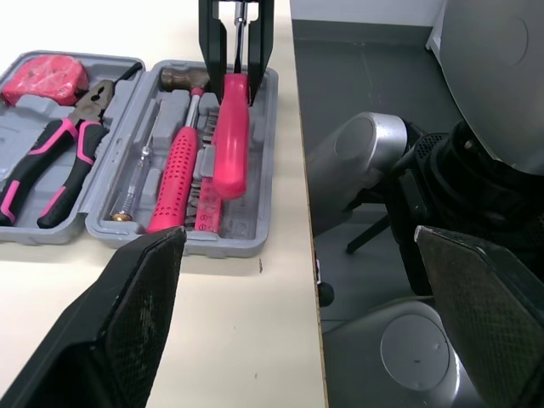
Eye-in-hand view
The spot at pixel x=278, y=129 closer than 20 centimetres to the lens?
No

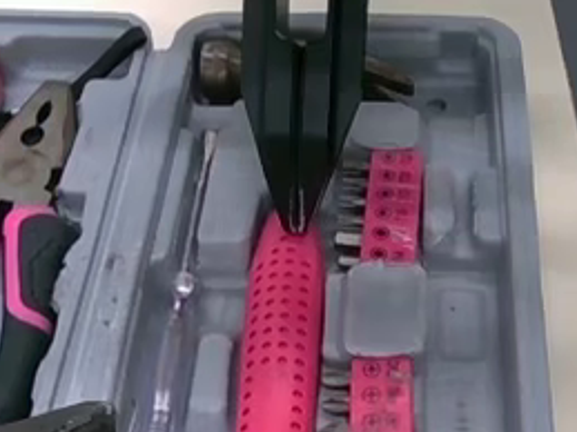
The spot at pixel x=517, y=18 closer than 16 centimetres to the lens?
No

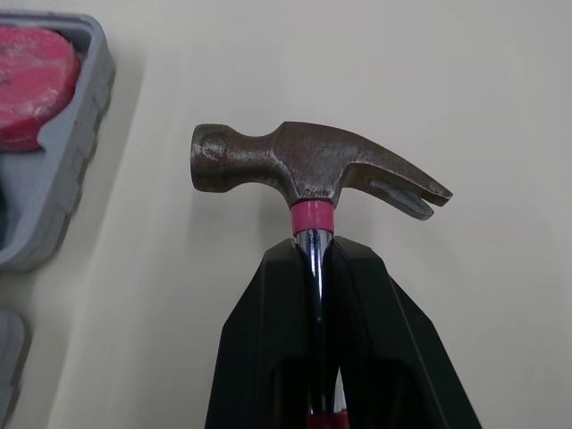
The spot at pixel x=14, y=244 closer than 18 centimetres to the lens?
Yes

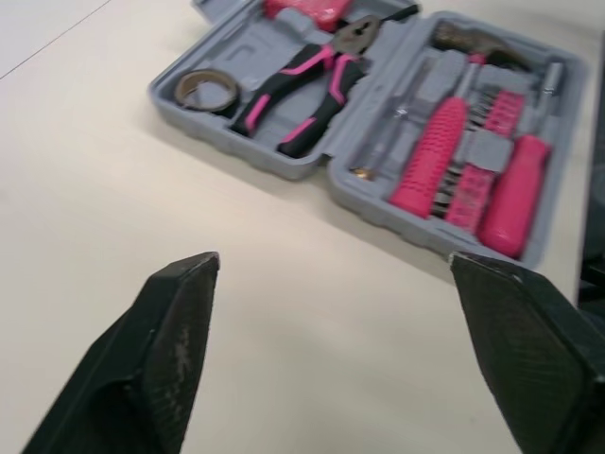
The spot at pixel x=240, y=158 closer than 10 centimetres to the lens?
No

